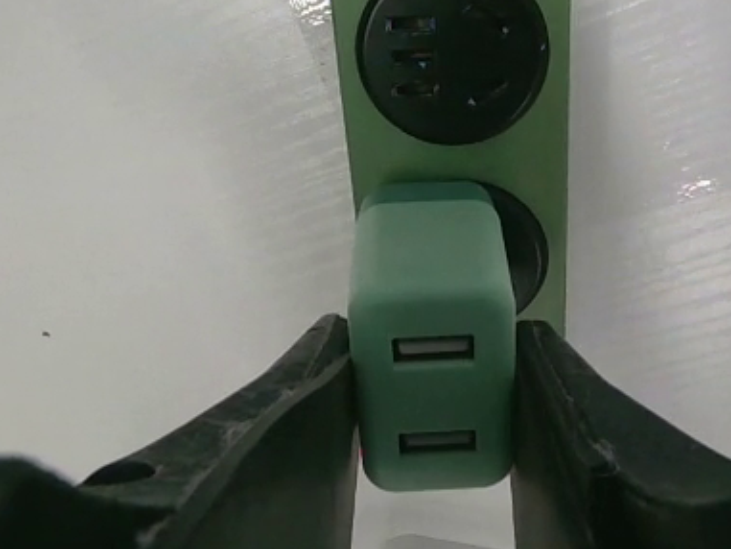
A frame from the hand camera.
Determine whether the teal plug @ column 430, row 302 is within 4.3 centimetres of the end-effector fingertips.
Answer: Yes.
